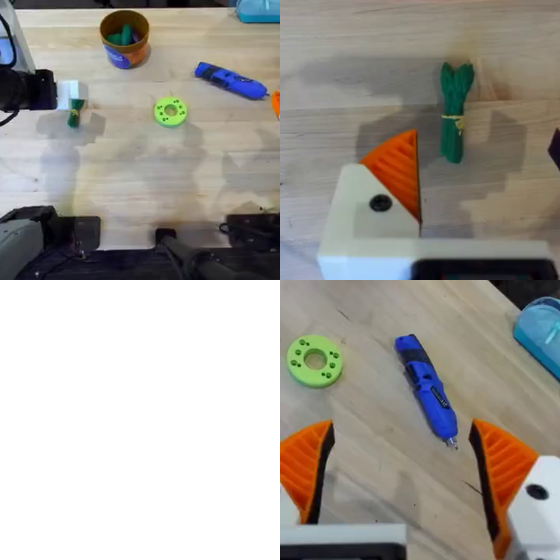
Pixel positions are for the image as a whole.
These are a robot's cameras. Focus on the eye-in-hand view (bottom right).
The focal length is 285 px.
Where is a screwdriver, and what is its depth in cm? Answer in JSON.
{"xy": [426, 389], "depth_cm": 49.4}
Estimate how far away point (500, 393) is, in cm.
59.3
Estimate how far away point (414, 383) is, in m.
0.517
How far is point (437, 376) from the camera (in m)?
0.510
